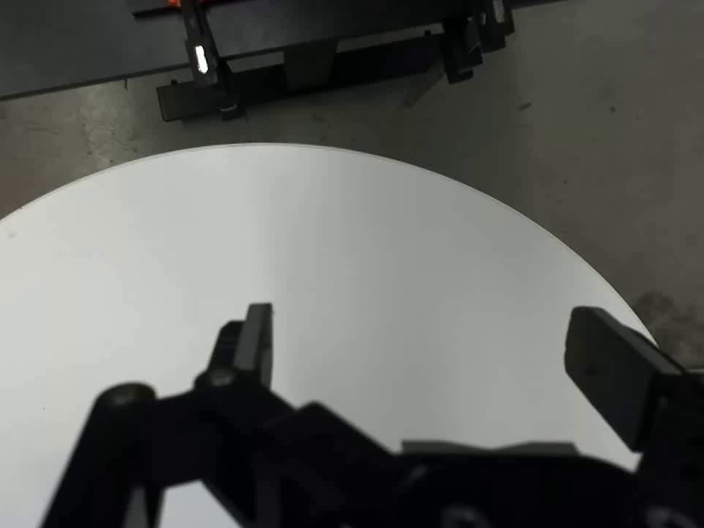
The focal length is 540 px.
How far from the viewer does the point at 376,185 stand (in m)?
0.333

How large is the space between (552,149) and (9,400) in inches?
43.73

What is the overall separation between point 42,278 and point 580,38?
116.3 cm

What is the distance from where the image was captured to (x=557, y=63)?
3.770ft

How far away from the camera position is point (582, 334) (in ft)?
0.512

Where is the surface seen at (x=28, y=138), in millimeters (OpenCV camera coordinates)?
(-706, -275, 1135)

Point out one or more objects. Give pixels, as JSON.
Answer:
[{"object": "dark stand", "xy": [60, 44]}]

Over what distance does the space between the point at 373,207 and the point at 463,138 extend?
0.886 meters

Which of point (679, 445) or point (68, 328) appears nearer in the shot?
point (679, 445)

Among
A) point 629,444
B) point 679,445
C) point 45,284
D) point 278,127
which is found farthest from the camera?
point 278,127

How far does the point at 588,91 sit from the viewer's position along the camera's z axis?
116.0cm

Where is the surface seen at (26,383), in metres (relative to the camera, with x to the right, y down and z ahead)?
(-0.198, 0.073, 0.316)

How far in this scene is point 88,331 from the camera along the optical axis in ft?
1.043

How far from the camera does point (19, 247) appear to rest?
0.308 metres

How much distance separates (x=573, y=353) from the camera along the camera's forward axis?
161 mm

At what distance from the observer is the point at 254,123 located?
1136mm

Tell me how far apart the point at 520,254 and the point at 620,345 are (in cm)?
20.9

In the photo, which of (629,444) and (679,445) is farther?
(629,444)
